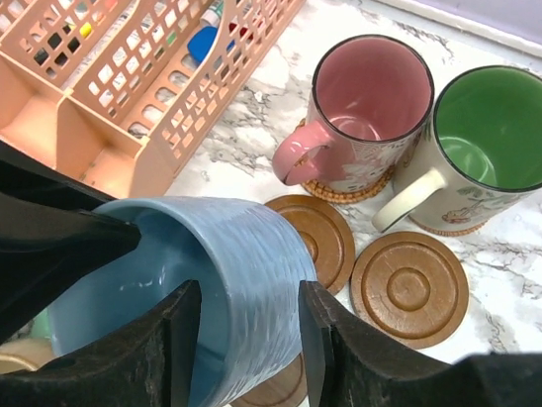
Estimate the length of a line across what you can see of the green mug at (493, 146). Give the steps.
True span ≈ 14.4 cm
Opposite edges: (440, 233), (536, 77)
Span in pixels = sqrt((536 - 440)^2 + (233 - 77)^2) = 183 px
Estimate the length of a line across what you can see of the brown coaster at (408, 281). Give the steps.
True span ≈ 10.9 cm
Opposite edges: (360, 255), (462, 317)
Span in pixels = sqrt((462 - 360)^2 + (317 - 255)^2) = 119 px
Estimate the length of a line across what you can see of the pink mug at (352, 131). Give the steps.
True span ≈ 12.9 cm
Opposite edges: (326, 185), (398, 40)
Span in pixels = sqrt((398 - 326)^2 + (185 - 40)^2) = 162 px
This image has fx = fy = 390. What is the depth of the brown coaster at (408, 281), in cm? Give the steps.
Distance = focal length * true span / span in pixels = 390 * 10.9 / 119 = 35.7 cm
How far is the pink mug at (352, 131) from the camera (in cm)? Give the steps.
Distance = focal length * true span / span in pixels = 390 * 12.9 / 162 = 31.1 cm
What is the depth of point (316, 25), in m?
0.429
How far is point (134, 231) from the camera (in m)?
0.165
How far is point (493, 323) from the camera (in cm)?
36.4
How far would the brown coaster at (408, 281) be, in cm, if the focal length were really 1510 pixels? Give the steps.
Distance = focal length * true span / span in pixels = 1510 * 10.9 / 119 = 138.3 cm
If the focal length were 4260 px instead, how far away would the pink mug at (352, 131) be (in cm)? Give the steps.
Distance = focal length * true span / span in pixels = 4260 * 12.9 / 162 = 339.2 cm
